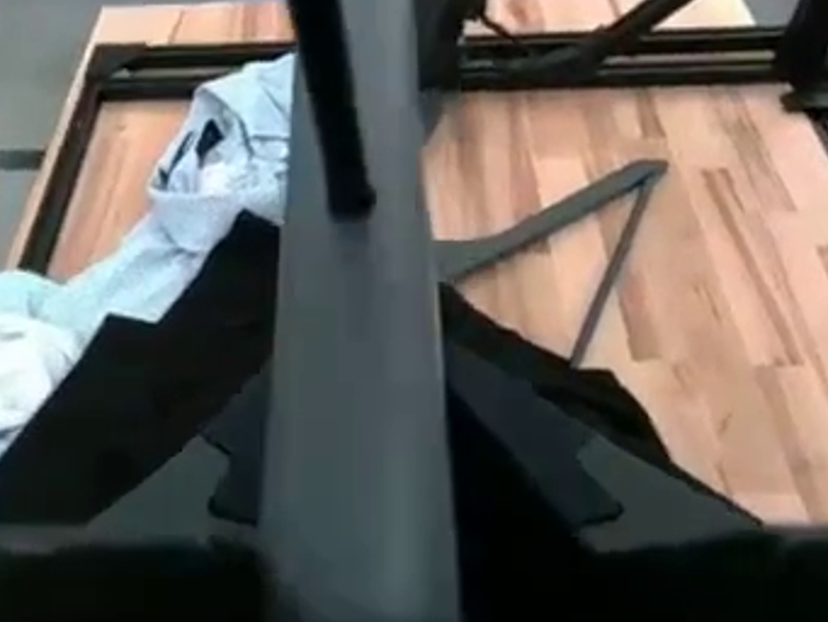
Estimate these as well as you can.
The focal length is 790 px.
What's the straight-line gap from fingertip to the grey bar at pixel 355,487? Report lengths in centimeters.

About 4.5 cm.

